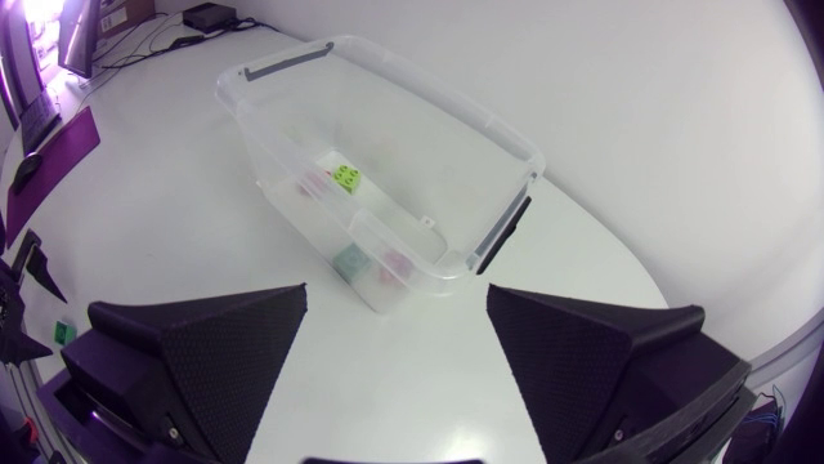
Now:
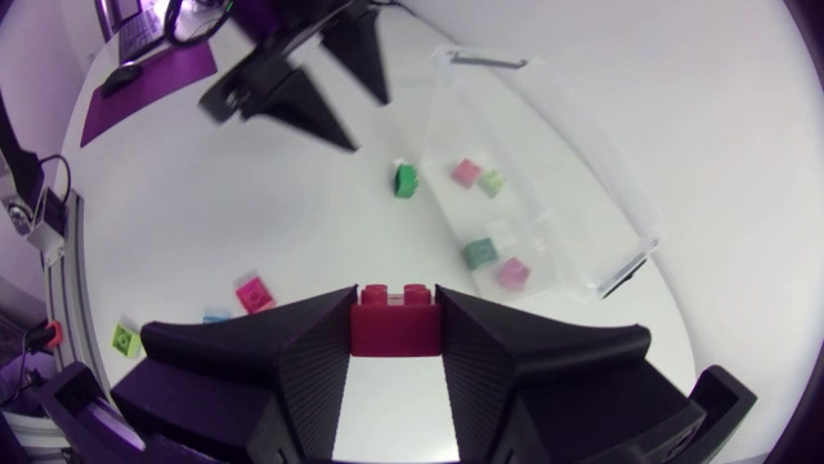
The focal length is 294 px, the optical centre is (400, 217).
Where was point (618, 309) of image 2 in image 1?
[543, 261]
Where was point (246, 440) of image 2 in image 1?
on the gripper
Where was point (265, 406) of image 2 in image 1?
on the gripper
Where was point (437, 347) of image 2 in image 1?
on the gripper
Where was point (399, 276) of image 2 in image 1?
hidden
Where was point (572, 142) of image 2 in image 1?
[422, 105]
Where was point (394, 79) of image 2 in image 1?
hidden
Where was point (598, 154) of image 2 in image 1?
[450, 107]
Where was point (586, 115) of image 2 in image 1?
[429, 72]
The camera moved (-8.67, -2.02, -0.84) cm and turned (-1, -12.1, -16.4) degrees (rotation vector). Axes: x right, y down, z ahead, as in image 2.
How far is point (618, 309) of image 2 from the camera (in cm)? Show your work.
Same point in image 1: (543, 261)
Lens distortion: too large to triangulate
Estimated depth ~ 36.4 cm
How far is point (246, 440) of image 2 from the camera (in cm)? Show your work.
Same point in image 1: it moves with the camera, so can't triangulate
Estimated depth ~ 2.5 cm
